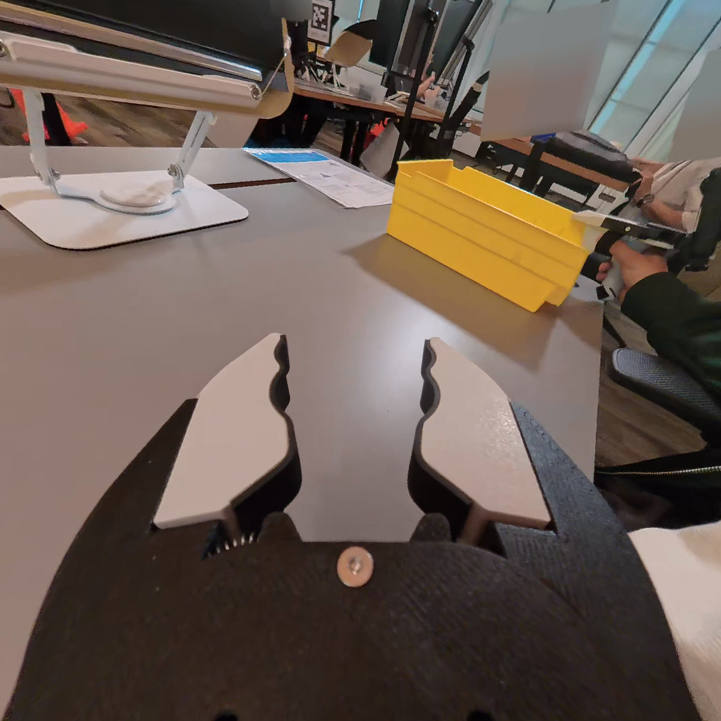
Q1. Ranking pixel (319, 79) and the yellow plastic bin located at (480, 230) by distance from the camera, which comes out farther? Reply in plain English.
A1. Pixel (319, 79) is further away.

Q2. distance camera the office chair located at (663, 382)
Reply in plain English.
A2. The office chair located at (663, 382) sits about 13.0 in away.

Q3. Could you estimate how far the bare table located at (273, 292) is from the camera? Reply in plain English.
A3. About 12.5 in from the camera.

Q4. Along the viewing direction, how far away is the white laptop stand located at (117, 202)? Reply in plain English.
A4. Maybe 13.5 in.

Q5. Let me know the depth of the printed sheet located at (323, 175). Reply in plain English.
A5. Approximately 25.3 in.

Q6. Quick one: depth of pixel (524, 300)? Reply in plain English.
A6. It's 17.2 in away.

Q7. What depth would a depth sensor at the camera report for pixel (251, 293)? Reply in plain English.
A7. Around 12.0 in.

